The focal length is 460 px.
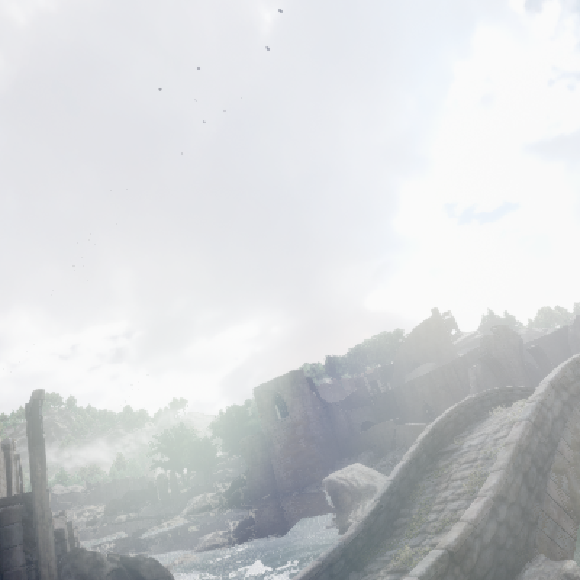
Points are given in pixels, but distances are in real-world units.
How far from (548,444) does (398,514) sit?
4.02m

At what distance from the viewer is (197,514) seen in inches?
2078

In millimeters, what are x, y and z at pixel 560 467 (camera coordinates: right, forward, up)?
(5477, 8992, -3612)

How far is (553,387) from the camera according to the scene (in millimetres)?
10183

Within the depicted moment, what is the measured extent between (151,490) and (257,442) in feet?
111

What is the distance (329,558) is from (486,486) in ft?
13.0

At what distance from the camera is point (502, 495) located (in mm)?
8082

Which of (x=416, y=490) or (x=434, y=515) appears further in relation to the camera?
(x=416, y=490)

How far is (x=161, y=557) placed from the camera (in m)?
36.9

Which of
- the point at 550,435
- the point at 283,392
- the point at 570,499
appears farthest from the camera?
the point at 283,392

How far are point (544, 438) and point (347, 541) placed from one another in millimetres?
4857

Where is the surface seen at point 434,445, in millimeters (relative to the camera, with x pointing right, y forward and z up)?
(4072, 12646, -4406)

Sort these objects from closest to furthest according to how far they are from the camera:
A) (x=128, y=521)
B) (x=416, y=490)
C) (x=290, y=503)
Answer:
(x=416, y=490) → (x=290, y=503) → (x=128, y=521)

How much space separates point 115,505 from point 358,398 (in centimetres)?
4972

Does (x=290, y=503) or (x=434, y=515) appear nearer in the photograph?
(x=434, y=515)

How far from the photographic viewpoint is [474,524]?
7477 mm

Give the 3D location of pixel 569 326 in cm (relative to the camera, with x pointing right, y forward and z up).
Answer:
(2619, 4220, -360)

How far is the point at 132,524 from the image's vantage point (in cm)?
7111

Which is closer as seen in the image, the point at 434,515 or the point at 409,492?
the point at 434,515

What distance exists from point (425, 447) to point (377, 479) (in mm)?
21282

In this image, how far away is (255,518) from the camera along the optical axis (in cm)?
4265

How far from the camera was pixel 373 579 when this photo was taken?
9.14 m

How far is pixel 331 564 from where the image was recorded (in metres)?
9.87
